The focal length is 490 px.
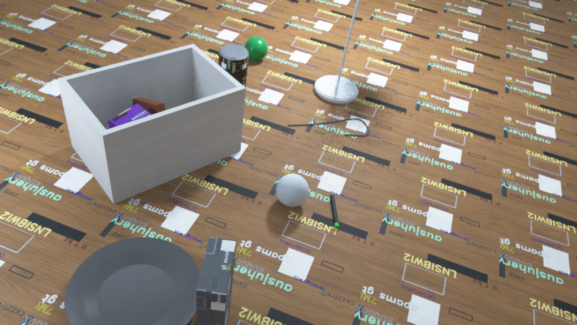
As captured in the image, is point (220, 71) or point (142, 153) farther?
point (220, 71)

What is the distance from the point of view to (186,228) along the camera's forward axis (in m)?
0.920

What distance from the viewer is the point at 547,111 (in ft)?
4.604

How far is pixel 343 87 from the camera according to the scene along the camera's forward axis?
1.325 m

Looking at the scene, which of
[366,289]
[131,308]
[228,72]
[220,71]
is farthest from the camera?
[228,72]

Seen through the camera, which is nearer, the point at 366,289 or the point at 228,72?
the point at 366,289

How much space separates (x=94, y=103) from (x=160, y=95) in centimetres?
15.1

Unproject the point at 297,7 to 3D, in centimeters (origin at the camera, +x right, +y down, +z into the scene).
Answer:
(3.0, -54.2, 170.7)

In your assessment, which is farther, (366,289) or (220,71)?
(220,71)

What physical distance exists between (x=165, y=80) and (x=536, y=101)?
3.489 feet

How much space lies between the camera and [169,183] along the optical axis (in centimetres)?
100.1

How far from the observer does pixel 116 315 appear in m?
0.769

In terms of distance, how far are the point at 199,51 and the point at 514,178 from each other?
31.02 inches

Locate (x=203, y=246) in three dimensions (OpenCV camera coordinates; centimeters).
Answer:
(-15.7, 15.3, 89.5)

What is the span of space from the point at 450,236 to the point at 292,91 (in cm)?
56.5

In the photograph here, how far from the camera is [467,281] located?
0.913 meters

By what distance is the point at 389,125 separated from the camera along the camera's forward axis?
1252 mm

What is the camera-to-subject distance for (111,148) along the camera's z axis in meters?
0.858

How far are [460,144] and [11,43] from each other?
1.212 metres

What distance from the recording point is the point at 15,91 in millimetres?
1159

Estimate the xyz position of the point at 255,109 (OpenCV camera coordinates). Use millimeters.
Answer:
(-82, -132, 1228)

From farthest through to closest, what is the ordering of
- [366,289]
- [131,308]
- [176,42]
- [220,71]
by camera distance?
[176,42]
[220,71]
[366,289]
[131,308]

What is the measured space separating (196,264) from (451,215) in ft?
1.787
